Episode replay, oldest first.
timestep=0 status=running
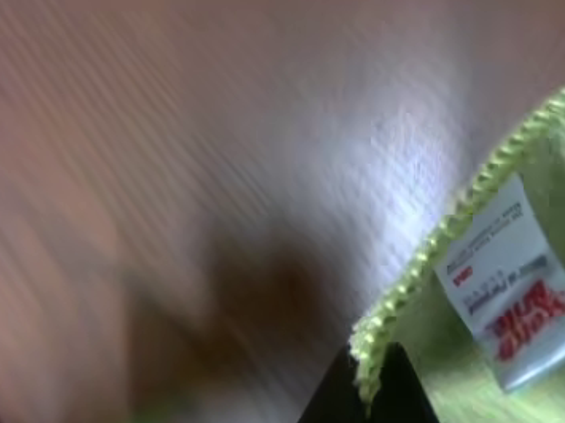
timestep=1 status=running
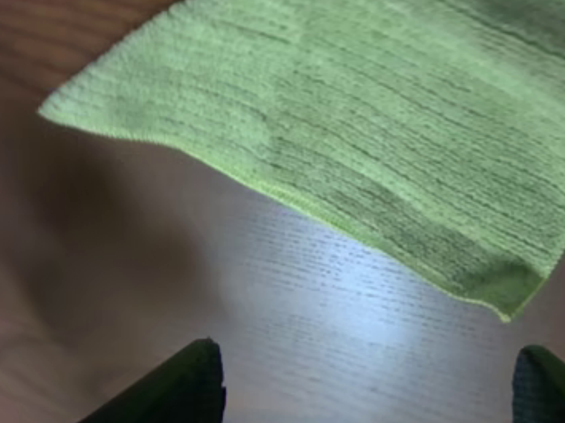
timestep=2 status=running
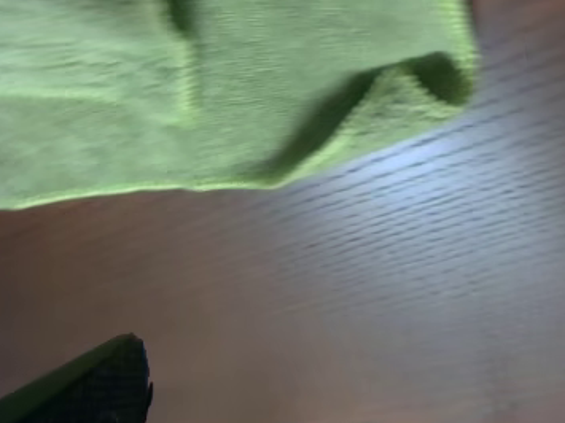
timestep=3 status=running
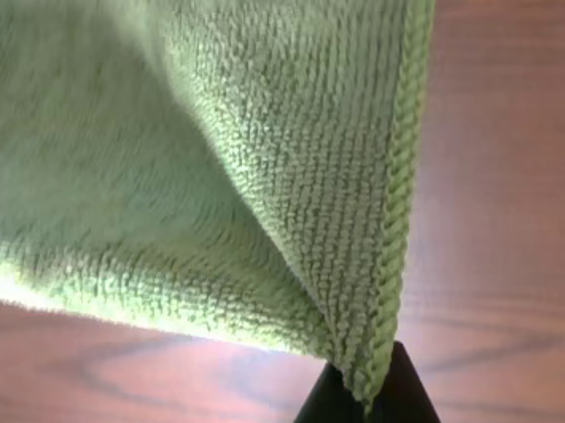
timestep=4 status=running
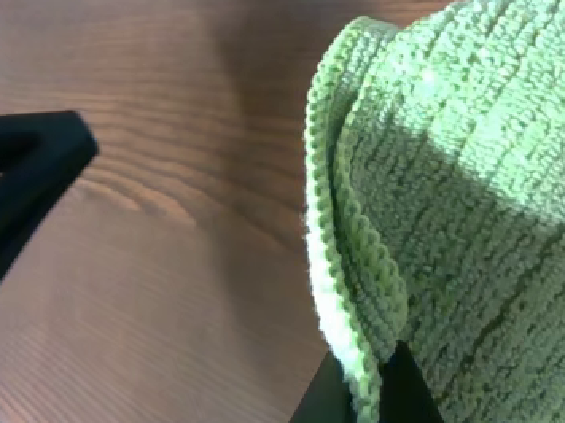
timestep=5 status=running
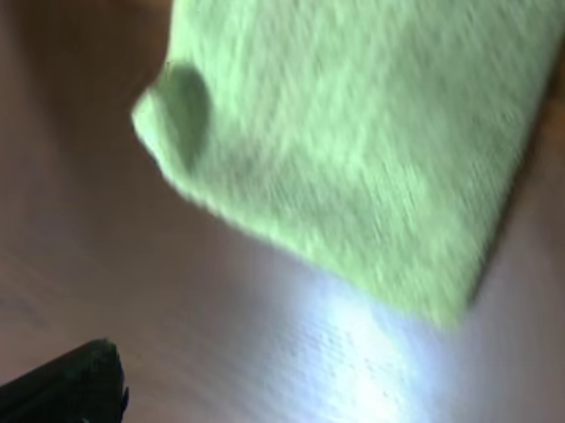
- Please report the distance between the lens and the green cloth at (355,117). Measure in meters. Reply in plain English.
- Maybe 0.172 m.
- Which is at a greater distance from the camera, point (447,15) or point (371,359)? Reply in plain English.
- Point (371,359), it's more distant.
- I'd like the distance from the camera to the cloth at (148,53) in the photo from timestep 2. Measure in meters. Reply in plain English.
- The depth is 0.133 m.
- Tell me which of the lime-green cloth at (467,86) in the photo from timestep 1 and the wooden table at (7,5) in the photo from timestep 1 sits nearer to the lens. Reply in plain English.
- It looks like the lime-green cloth is nearer.
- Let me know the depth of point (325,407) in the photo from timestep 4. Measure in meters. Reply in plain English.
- Close to 0.069 m.
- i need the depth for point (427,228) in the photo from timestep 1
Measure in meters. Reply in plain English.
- It's roughly 0.252 m from the lens.
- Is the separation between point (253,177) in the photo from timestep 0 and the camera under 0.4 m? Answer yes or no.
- Yes.
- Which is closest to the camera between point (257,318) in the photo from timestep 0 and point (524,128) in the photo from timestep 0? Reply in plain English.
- It looks like point (524,128) in the photo from timestep 0 is nearer.
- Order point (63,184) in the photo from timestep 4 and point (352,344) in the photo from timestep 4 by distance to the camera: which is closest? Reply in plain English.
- Point (352,344) in the photo from timestep 4.
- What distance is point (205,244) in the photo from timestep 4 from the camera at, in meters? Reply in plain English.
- 0.322 m or so.
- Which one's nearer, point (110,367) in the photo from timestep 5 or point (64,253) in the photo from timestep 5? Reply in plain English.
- Point (110,367) in the photo from timestep 5 is nearer.
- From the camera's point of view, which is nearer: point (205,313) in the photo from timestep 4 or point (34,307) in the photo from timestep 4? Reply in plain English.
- That would be point (205,313) in the photo from timestep 4.
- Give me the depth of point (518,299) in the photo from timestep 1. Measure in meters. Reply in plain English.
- Roughly 0.239 m.
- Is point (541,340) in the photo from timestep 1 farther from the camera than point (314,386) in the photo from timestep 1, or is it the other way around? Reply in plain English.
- It's point (314,386) in the photo from timestep 1.
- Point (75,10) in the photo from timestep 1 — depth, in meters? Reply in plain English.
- 0.306 m or so.
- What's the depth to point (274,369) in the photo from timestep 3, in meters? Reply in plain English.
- I'd estimate 0.316 m.
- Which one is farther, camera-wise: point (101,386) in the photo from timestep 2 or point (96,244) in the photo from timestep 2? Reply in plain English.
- That would be point (96,244) in the photo from timestep 2.
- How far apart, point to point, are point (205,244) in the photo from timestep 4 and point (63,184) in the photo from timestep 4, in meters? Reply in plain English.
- roughly 0.133 m
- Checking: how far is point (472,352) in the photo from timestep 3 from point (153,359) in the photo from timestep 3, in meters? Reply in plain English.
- Around 0.188 m.
